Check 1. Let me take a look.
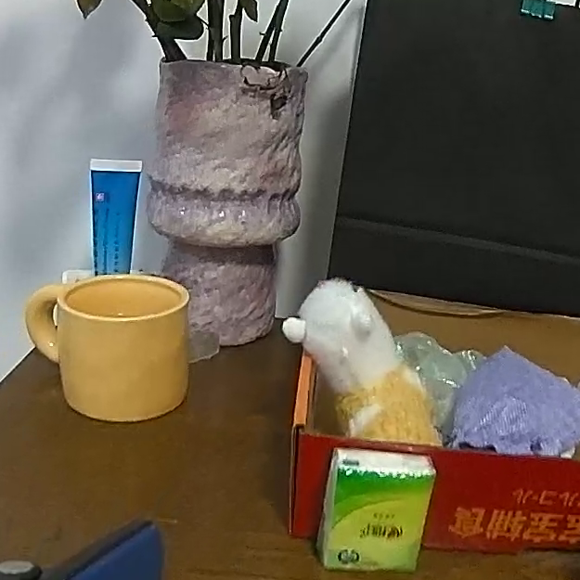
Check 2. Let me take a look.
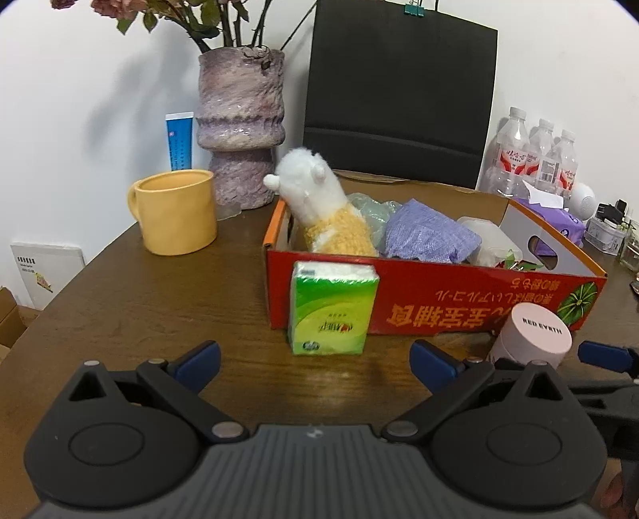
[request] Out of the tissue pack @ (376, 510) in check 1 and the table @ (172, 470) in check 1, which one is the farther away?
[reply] table
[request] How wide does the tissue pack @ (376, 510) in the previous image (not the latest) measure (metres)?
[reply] 0.053
